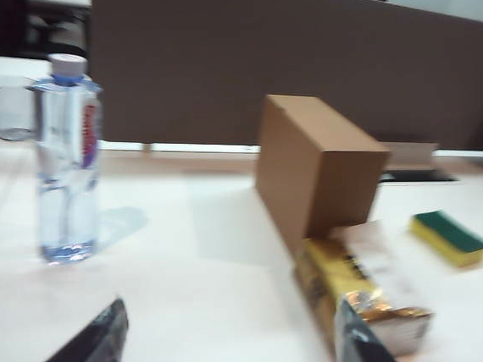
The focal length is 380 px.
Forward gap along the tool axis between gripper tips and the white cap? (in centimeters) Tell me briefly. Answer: Around 30.5 centimeters forward.
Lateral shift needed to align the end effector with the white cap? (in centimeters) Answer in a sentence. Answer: It's 18.9 centimeters left.
